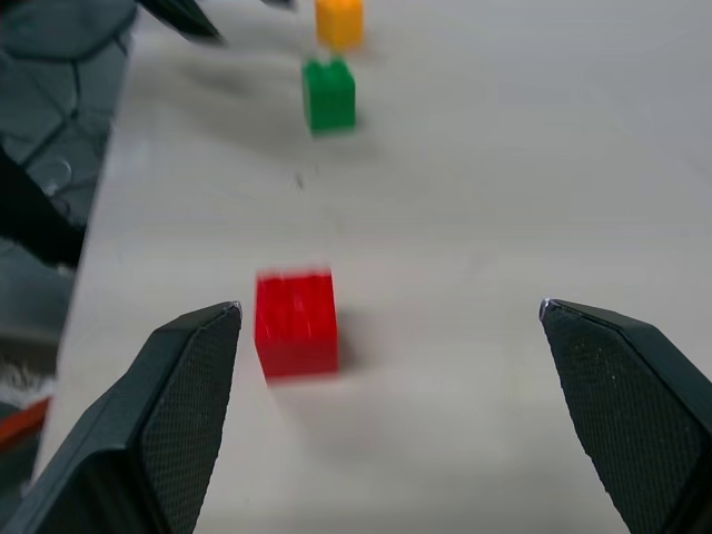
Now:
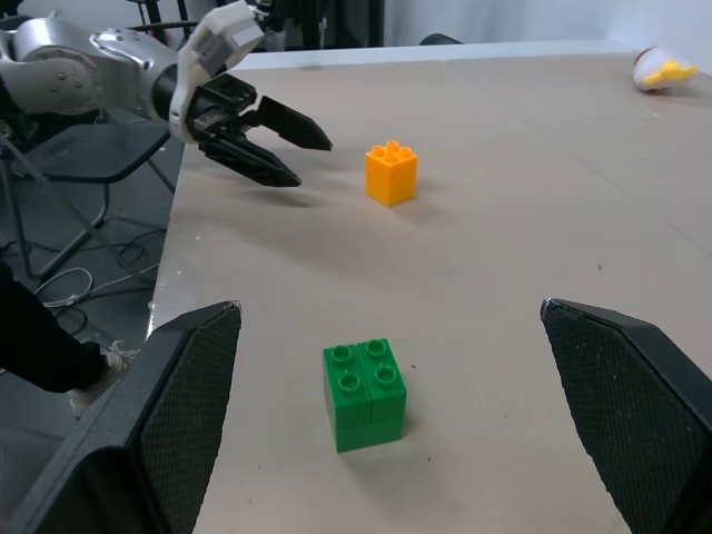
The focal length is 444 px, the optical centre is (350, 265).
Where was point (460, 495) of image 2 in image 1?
[356, 249]
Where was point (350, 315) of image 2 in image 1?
[287, 134]
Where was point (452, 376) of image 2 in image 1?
[367, 177]
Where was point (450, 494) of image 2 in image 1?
[349, 248]
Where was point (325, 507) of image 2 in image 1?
[250, 254]
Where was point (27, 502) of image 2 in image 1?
on the gripper
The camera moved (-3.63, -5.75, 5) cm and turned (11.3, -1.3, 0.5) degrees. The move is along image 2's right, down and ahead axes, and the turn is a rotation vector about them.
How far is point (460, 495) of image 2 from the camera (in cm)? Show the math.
Match in image 1: (356, 249)
Lens distortion: small
With the camera's turn undone = (356, 249) rotated by (-11.3, 1.3, -0.5) degrees = (366, 337)
Shift in y = 337 − 495 = -158 px
Pixels from centre = 337 − 265 = 72 px
Depth = (focal length × move down − pixels from centre × move ahead) / shift = (444 × (-5.75) − 72 × 5) / (-158) = (-2553 − 360) / (-158) = -2913 / (-158) = 18.4 cm
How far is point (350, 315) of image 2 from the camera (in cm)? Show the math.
Match in image 1: (287, 134)
Lens distortion: small
With the camera's turn undone = (287, 134) rotated by (-11.3, 1.3, -0.5) degrees = (299, 226)
Shift in y = 226 − 315 = -89 px
Pixels from centre = 226 − 265 = -39 px
Depth = (focal length × move down − pixels from centre × move ahead) / shift = (444 × (-5.75) − (-39) × 5) / (-89) = (-2553 − (-195)) / (-89) = -2358 / (-89) = 26.5 cm
